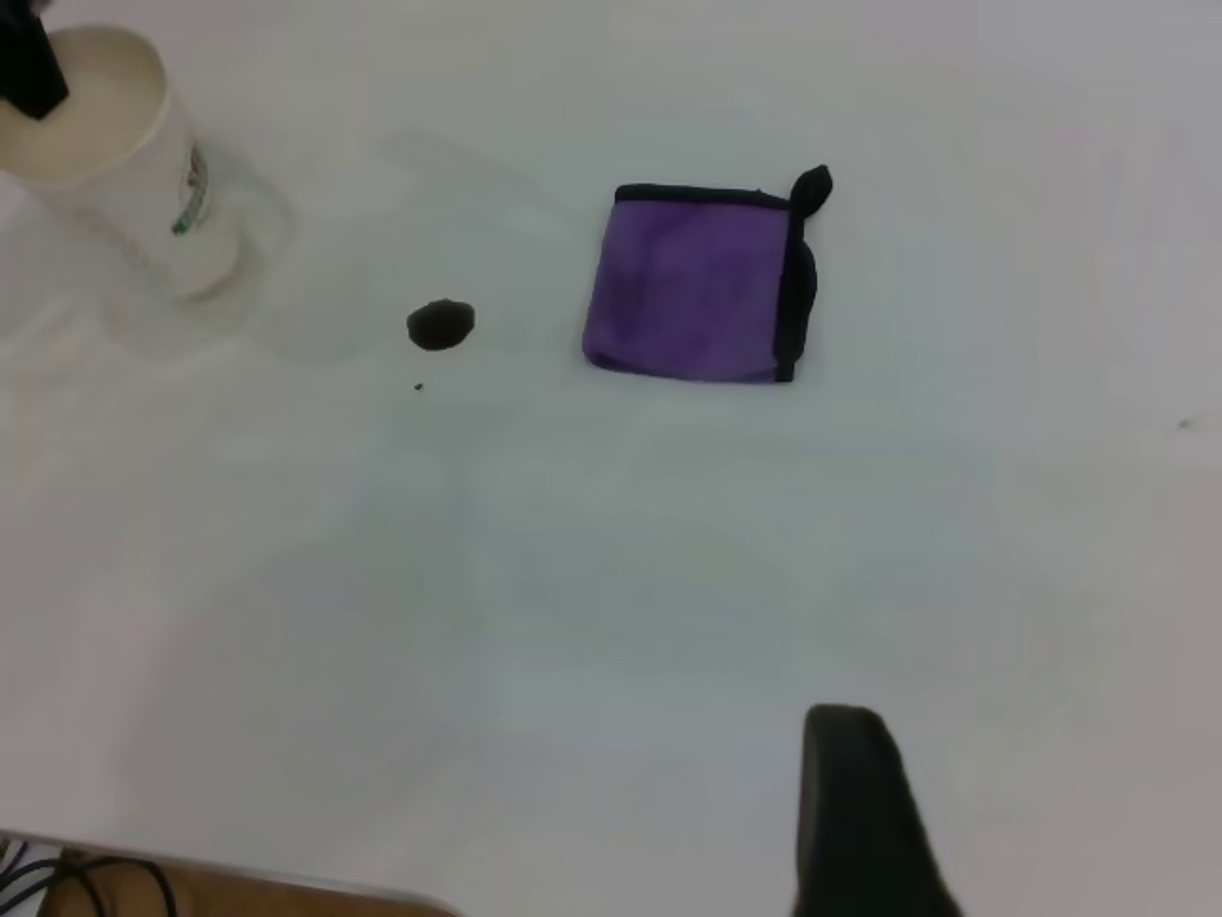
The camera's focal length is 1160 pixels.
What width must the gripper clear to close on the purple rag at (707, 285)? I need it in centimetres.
11.3 centimetres.
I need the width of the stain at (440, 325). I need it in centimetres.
3.5 centimetres.
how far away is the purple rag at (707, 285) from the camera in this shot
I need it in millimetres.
599 millimetres.
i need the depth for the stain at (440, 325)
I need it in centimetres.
60.9 centimetres.
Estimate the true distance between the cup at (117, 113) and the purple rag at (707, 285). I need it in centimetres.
29.3 centimetres.
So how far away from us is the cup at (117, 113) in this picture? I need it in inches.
21.5 inches.
